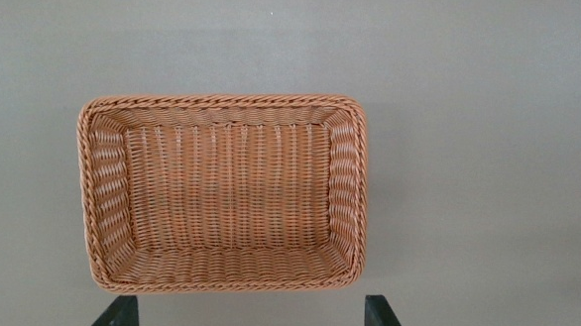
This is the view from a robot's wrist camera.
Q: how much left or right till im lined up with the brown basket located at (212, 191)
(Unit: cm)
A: About 7.6 cm to the left.
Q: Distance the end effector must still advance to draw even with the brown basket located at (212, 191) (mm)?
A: About 351 mm, forward only.
